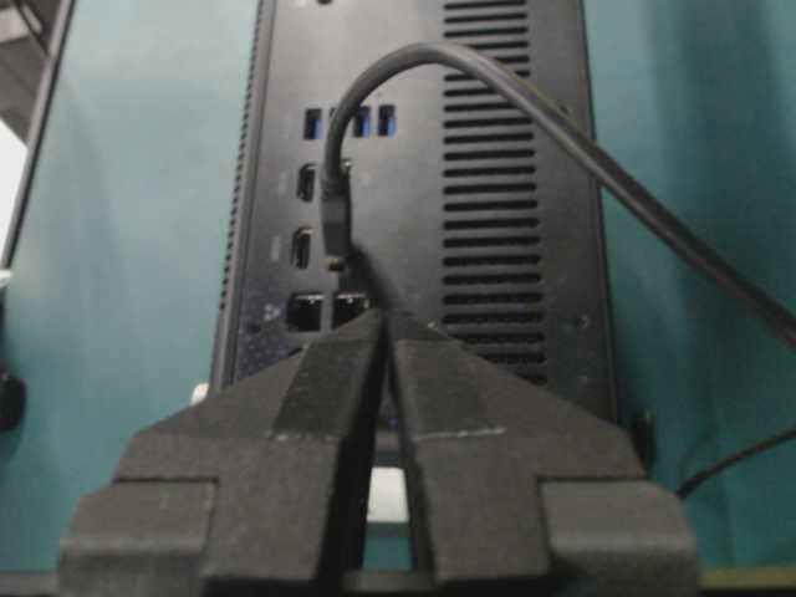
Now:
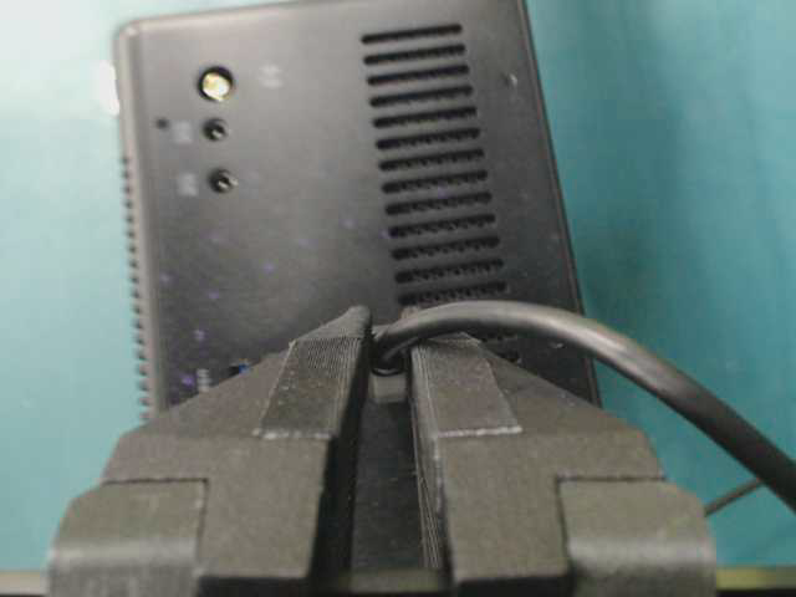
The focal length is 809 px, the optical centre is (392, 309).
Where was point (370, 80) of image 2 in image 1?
out of view
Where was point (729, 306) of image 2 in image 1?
out of view
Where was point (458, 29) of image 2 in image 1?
out of view
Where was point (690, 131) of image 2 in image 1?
[777, 145]
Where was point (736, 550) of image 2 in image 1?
out of view
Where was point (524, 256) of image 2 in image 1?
[546, 57]
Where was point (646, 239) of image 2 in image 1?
[728, 231]
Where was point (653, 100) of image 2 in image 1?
[742, 118]
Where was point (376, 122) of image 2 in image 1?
out of view
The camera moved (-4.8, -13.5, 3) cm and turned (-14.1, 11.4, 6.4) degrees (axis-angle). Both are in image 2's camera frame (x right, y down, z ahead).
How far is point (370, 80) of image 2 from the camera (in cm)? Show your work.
Match in image 1: out of view, so can't triangulate
Depth by eye ≈ 22.0 cm
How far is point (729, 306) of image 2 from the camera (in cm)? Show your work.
Match in image 1: out of view, so can't triangulate
Depth by eye ≈ 42.2 cm
